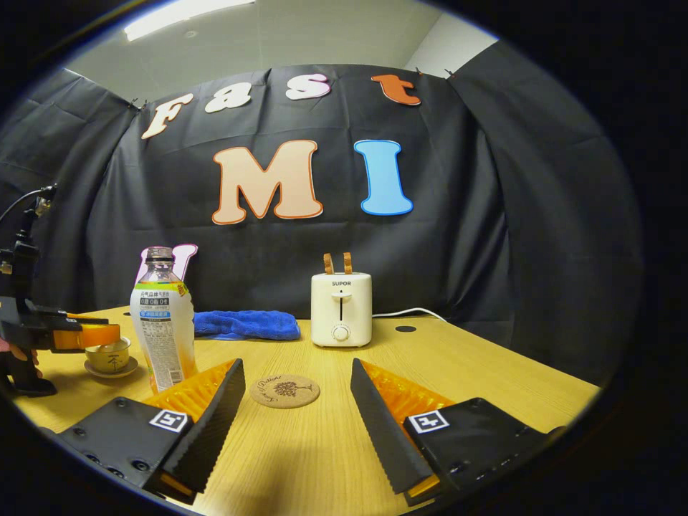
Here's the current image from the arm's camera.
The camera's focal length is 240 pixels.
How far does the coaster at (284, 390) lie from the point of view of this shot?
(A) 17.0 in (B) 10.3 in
(B)
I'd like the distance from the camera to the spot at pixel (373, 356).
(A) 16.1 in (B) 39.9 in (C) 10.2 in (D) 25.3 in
(A)
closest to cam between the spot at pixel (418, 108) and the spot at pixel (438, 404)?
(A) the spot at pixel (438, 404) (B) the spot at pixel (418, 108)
(A)
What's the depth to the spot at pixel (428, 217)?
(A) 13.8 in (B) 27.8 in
(B)
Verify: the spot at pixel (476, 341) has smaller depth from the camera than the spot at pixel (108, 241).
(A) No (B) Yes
(B)
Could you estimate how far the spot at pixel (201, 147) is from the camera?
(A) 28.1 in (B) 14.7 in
(A)
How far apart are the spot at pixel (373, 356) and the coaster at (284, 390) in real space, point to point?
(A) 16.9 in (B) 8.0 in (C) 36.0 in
(B)
